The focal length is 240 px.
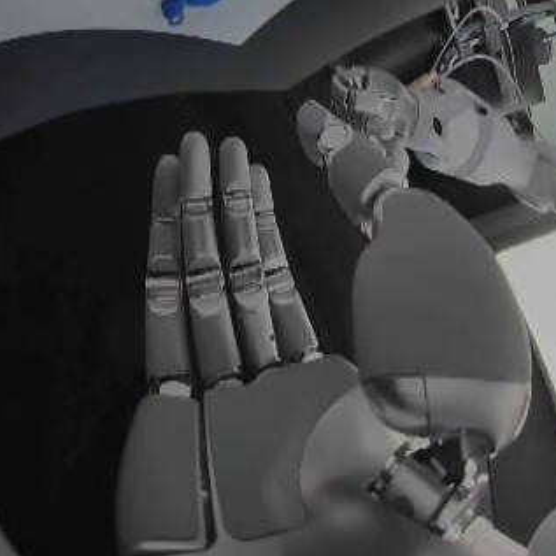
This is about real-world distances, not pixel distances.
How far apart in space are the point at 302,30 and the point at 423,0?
1.035 feet

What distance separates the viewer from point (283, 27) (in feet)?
0.956

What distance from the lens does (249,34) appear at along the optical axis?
27.2 centimetres

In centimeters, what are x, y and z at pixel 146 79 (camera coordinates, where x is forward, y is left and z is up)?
(25.7, 19.5, 20.6)

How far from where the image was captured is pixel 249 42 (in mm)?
300

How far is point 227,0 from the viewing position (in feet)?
0.595

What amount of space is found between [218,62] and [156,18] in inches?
7.09

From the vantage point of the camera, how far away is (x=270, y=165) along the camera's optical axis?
1180 millimetres

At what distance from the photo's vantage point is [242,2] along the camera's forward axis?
0.195m

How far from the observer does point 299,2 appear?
235mm

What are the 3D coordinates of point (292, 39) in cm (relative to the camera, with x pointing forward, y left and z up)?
(34.8, -1.2, 35.4)

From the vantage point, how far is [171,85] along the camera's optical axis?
309 millimetres

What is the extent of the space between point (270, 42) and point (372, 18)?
0.831ft

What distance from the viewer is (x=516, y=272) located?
1.710m

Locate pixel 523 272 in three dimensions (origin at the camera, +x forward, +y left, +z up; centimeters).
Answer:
(162.5, -255.3, -9.9)
